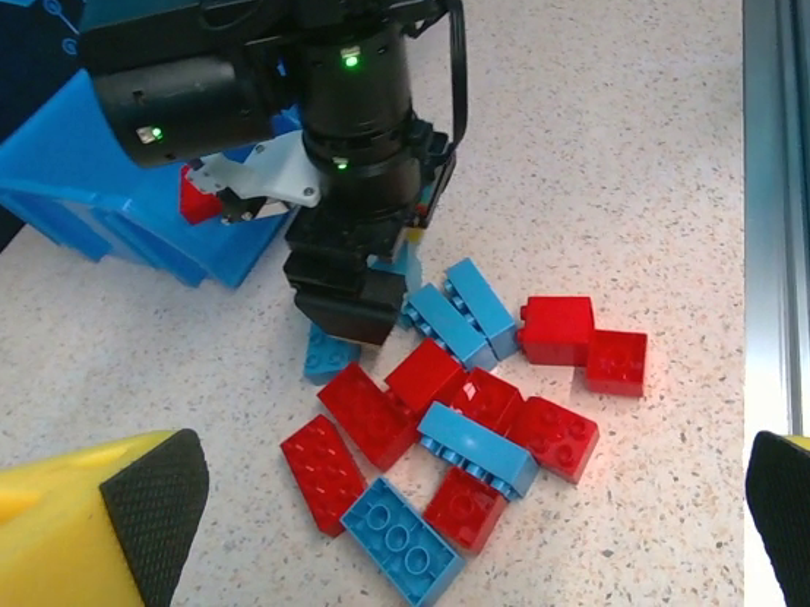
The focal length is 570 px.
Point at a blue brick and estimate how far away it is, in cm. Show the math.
Pixel: (414, 556)
Edges: (379, 566), (424, 522)
Size in the image = sqrt((424 - 379)^2 + (566 - 522)^2) = 63 px
True size ≈ 3.1 cm
Depth = focal length * true size / size in the image = 570 * 3.1 / 63 = 28.0 cm
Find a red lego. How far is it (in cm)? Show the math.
Pixel: (329, 479)
Edges: (300, 489), (354, 462)
Size in the image = sqrt((354 - 300)^2 + (489 - 462)^2) = 60 px
True size ≈ 3.4 cm
Depth = focal length * true size / size in the image = 570 * 3.4 / 60 = 32.3 cm
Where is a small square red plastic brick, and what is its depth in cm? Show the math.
Pixel: (465, 508)
Edges: (435, 494), (493, 528)
Size in the image = sqrt((493 - 435)^2 + (528 - 494)^2) = 67 px
True size ≈ 3.5 cm
Depth = focal length * true size / size in the image = 570 * 3.5 / 67 = 29.8 cm
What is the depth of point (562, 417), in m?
0.314
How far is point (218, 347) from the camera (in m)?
0.435
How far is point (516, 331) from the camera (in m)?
0.348
